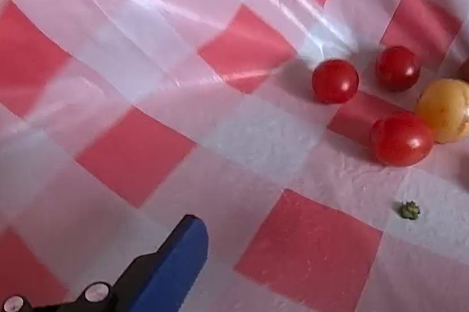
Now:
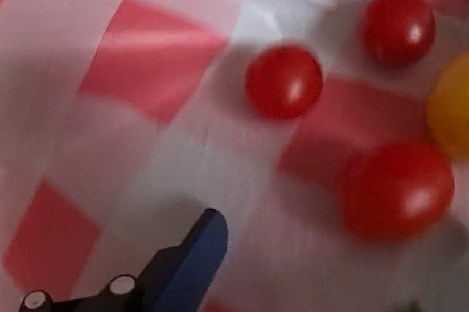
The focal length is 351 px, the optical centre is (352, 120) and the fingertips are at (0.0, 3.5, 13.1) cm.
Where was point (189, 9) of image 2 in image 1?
[277, 26]
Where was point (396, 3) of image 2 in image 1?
[399, 52]
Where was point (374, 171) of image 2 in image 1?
[391, 123]
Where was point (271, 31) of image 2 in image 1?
[320, 55]
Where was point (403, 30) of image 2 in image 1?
[404, 67]
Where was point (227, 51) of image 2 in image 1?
[292, 61]
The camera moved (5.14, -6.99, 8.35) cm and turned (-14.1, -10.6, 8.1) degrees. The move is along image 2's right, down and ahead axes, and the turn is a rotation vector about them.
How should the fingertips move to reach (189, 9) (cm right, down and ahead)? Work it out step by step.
Same point in image 1: (277, 26)
Lens distortion: too large to triangulate
Depth: about 14.3 cm
Right of the camera: about -7.5 cm
Down from the camera: about -5.1 cm
Offset = (right, down, depth) - fingertips = (-7.5, -5.1, 14.3) - (0.0, 3.5, 13.1) = (-7.5, -8.6, 1.2) cm
Between the fingers? no
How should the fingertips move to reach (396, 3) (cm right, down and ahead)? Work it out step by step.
Same point in image 1: (399, 52)
Lens distortion: small
Corrected for the turn = (399, 52) rotated by (14.1, 10.6, -8.1) degrees = (457, -61)
Disparity in y = -61 - 3 = -64 px
Pixels from centre = -61 - 120 = -181 px
Depth = (focal length * move down - pixels from centre * move ahead) / disparity = (351 * (-6.99) - (-181) * 8.35) / (-64) = (-2453.49 - (-1511.35)) / (-64) = -942.14 / (-64) = 14.7 cm
Right of the camera: about 1.9 cm
Down from the camera: about -5.1 cm
Offset = (right, down, depth) - fingertips = (1.9, -5.1, 14.7) - (0.0, 3.5, 13.1) = (1.9, -8.6, 1.6) cm
Between the fingers? no
